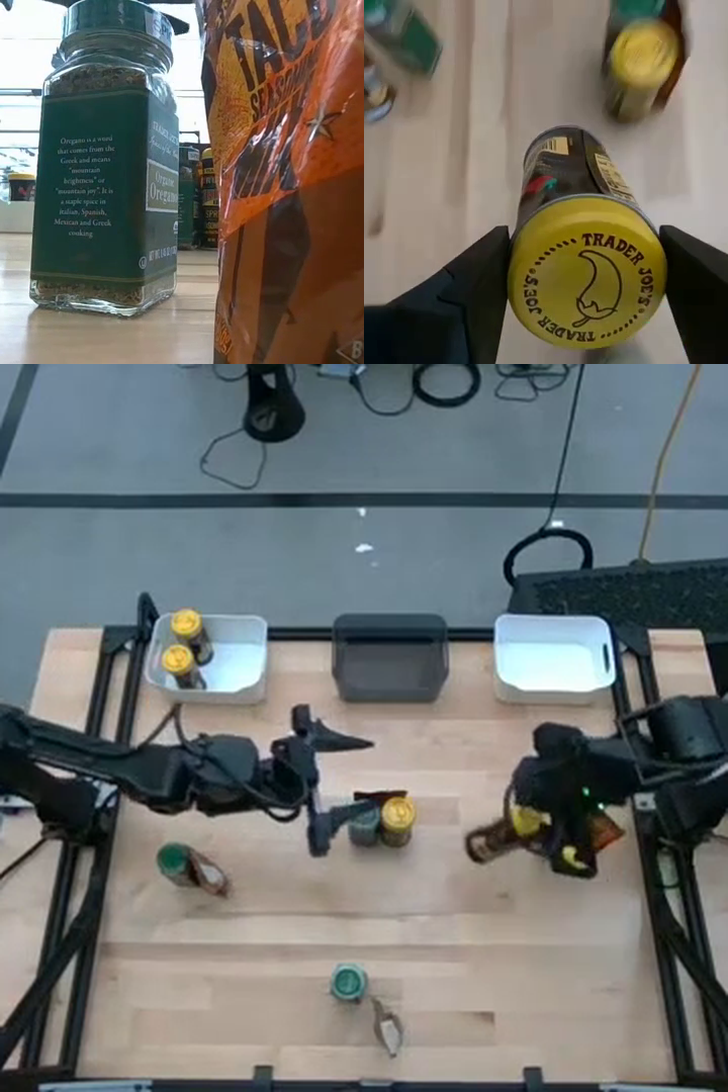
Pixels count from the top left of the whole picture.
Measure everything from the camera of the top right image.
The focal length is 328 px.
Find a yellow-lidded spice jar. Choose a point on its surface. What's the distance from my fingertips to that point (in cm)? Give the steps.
Where the fingertips would meet: at (586, 239), depth ~ 10.9 cm
Yellow-lidded spice jar: at (582, 248), depth ~ 8.8 cm
Ahead = object depth - fingertip depth = 8.8 - 10.9 = -2.1 cm
Right of the fingertips ~ -0.3 cm
Down from the fingertips ~ -0.1 cm
Straight-line distance = sqrt(ahead**2 + right**2 + down**2) = sqrt((-2.1)**2 + (-0.3)**2 + (-0.1)**2) = 2.1 cm
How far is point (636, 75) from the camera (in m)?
0.246
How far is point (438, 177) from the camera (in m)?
0.357
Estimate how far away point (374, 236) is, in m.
0.352
